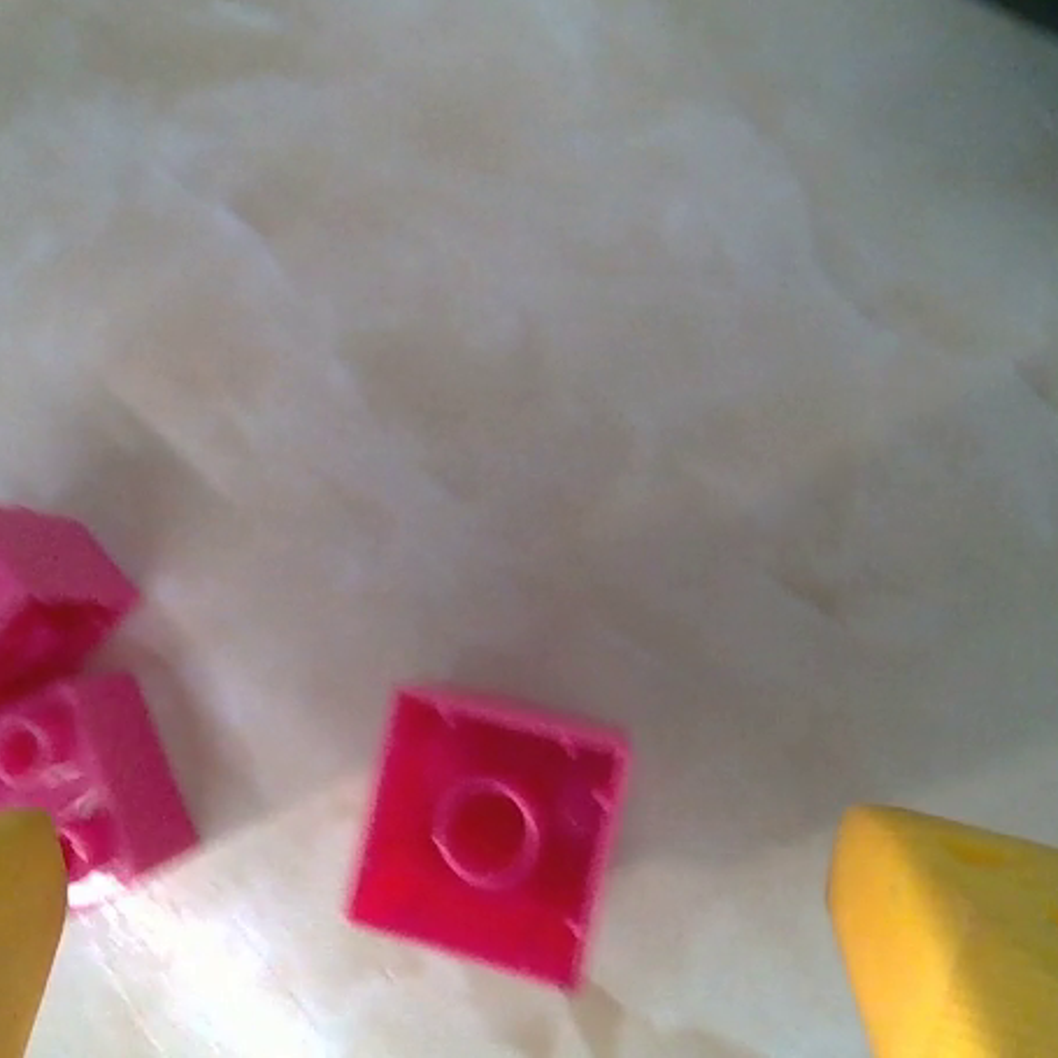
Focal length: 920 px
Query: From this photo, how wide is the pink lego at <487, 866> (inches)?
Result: 1.3
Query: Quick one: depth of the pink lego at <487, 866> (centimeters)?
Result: 12.3
